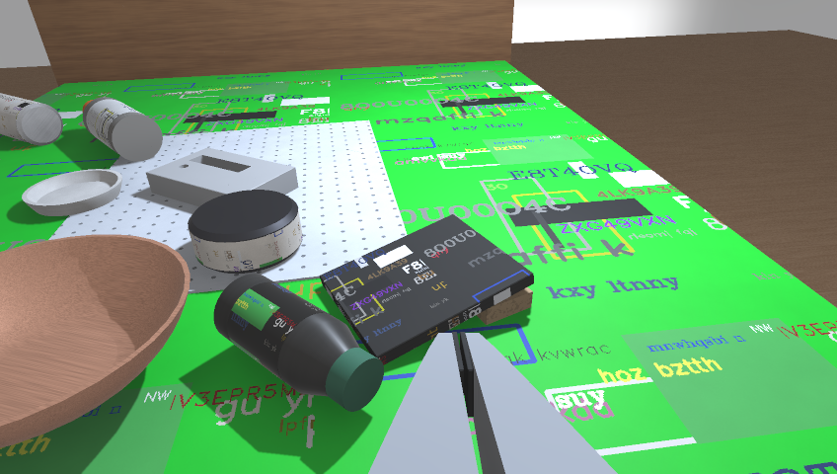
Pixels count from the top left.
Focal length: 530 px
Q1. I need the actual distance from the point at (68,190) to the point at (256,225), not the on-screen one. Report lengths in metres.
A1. 0.277 meters

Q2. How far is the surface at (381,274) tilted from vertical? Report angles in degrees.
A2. 80 degrees

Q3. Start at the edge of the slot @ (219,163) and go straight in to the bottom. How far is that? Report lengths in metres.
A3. 0.010 meters

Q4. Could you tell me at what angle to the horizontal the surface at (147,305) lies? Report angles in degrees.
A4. 40 degrees

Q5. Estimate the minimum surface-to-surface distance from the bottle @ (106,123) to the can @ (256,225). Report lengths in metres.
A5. 0.229 meters

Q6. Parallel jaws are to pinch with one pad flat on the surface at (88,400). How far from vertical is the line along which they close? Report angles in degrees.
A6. 59 degrees

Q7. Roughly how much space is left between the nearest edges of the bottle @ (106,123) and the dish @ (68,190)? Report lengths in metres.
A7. 0.040 meters

